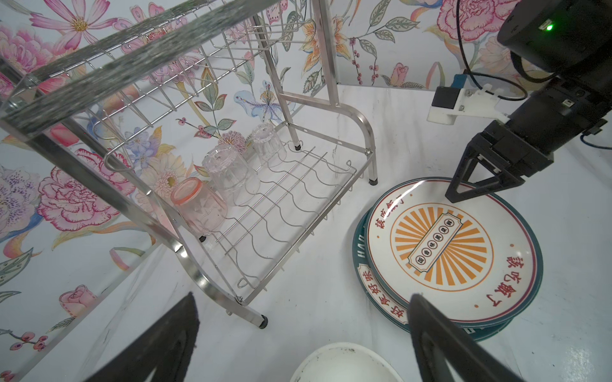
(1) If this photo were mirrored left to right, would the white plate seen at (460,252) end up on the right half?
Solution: no
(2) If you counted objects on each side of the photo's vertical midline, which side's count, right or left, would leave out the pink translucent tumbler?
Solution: right
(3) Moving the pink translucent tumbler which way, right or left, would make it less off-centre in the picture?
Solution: right
